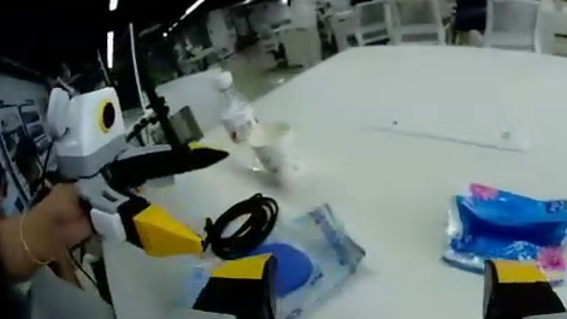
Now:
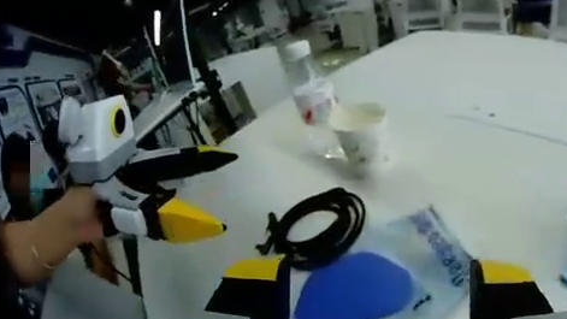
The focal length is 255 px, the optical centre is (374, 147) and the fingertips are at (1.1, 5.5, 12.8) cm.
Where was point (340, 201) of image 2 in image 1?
[258, 204]
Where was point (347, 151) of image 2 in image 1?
[263, 163]
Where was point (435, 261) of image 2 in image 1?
[327, 246]
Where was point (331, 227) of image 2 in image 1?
[246, 225]
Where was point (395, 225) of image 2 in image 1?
[299, 220]
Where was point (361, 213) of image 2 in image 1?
[275, 213]
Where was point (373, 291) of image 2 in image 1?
[281, 272]
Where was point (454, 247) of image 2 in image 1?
[338, 233]
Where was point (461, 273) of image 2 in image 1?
[344, 254]
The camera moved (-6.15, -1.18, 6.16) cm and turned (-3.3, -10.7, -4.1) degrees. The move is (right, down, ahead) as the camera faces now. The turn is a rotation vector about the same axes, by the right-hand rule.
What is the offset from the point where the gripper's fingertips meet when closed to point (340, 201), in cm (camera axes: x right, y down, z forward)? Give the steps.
Match in image 1: (258, 204)
Lens distortion: too large to triangulate
Estimated depth ~ 29.1 cm
Right of the camera ~ -4.0 cm
Down from the camera ~ 6.3 cm
From the fingertips = (right, down, depth) - fingertips = (-4.0, 6.3, 29.1) - (1.1, 5.5, 12.8) = (-5.1, 0.8, 16.3) cm
Between the fingers? no
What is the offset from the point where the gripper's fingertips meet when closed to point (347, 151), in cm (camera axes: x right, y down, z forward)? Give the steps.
Match in image 1: (263, 163)
Lens distortion: too large to triangulate
Estimated depth ~ 30.8 cm
Right of the camera = (x - centre x) * depth / focal length = (347 - 374) * 30.8 / 255 = -3.3 cm
Down from the camera = (y - centre y) * depth / focal length = (151 - 147) * 30.8 / 255 = 0.5 cm
From the fingertips = (right, down, depth) - fingertips = (-3.3, 0.5, 30.8) - (1.1, 5.5, 12.8) = (-4.4, -5.0, 18.0) cm
Between the fingers? no
